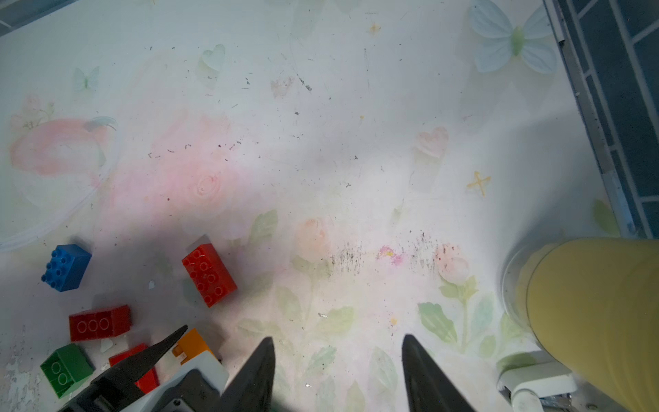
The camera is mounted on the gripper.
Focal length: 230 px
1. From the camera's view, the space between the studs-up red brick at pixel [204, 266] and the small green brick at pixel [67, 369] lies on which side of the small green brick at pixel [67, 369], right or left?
Right.
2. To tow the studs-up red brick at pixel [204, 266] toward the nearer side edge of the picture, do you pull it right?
No.
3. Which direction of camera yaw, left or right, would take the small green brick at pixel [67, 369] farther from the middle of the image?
Right.
